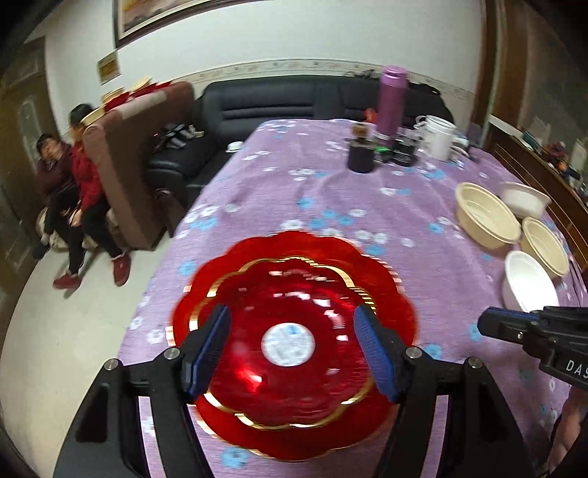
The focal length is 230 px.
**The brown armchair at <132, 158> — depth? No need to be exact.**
94 cm

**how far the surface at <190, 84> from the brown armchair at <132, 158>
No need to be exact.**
90 cm

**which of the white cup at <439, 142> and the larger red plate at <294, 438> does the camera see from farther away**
The white cup

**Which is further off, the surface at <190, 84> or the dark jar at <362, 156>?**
The surface at <190, 84>

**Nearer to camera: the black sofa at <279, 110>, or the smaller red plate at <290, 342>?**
The smaller red plate

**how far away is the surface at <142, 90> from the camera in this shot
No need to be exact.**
89 cm

